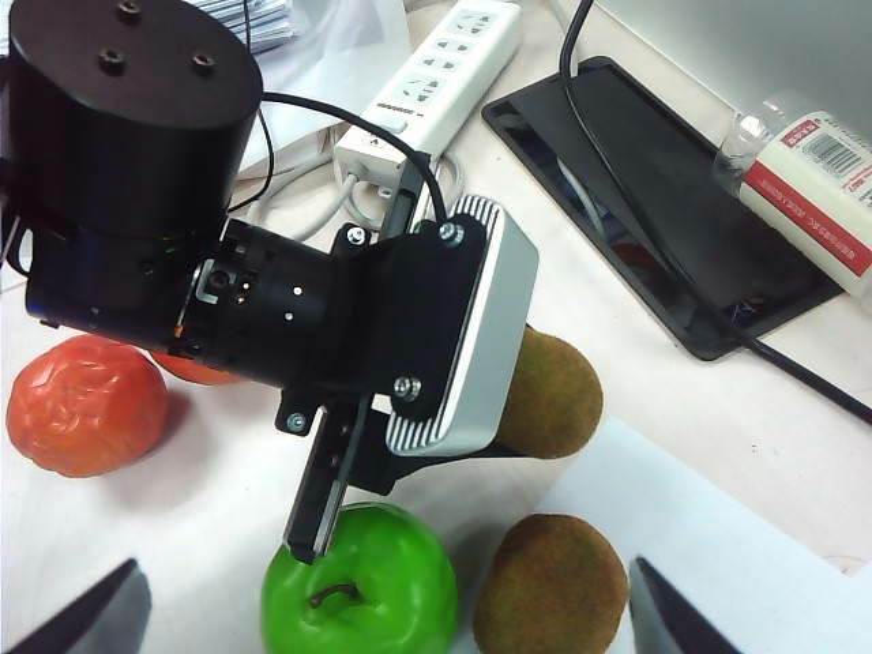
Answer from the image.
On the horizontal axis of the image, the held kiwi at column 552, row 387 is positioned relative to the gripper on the right.
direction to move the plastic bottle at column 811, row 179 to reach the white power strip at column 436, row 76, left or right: left
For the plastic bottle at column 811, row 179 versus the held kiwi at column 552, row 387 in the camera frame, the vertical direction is up.
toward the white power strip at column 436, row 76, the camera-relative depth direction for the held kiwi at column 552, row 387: farther
